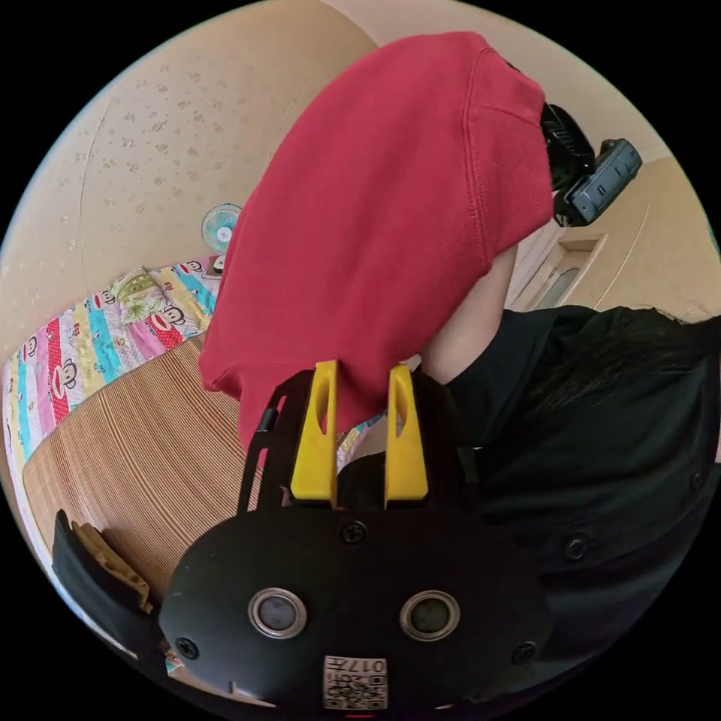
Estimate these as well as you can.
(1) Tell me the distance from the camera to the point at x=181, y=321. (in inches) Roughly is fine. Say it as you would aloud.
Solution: Thirty-one inches.
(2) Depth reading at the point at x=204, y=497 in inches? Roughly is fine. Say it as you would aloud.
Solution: Seventeen inches.
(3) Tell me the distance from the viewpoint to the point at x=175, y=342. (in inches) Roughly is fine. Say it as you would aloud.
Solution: Twenty-eight inches.
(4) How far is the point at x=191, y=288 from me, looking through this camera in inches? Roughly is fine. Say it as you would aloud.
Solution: Thirty-seven inches.
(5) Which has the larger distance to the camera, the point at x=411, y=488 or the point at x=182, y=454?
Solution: The point at x=182, y=454.
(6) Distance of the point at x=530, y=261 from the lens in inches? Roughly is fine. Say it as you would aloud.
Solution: Fifty-nine inches.
